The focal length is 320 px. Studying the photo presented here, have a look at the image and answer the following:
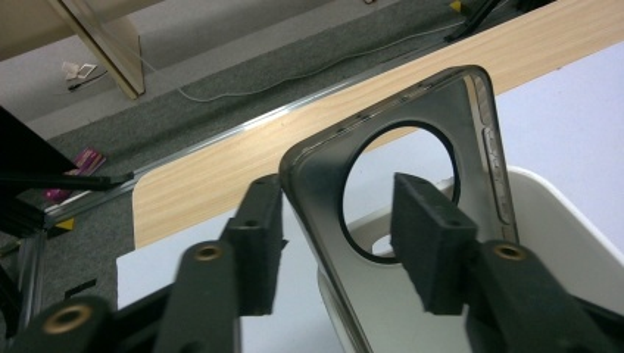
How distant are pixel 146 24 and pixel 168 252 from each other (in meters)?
2.037

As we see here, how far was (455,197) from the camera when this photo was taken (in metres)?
0.117

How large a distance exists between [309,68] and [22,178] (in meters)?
1.091

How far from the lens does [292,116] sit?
1.091 feet

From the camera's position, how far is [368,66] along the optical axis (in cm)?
132.1

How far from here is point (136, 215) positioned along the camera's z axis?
0.301 meters

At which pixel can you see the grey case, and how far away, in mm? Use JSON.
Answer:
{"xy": [327, 200], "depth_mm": 96}

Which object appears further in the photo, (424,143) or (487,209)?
(424,143)

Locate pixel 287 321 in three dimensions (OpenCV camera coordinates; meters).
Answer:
(-0.016, 0.094, 0.208)

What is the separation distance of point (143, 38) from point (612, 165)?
2065mm

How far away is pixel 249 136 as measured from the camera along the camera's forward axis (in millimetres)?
329

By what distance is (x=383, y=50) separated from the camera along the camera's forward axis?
1357 millimetres

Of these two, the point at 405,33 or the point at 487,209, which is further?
the point at 405,33

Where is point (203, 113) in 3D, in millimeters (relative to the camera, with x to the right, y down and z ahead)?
(-456, -267, 1349)

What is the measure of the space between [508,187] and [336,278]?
7.8 centimetres

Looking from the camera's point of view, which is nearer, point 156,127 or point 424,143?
point 424,143

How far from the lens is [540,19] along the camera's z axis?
1.132 ft

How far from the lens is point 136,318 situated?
0.060 meters
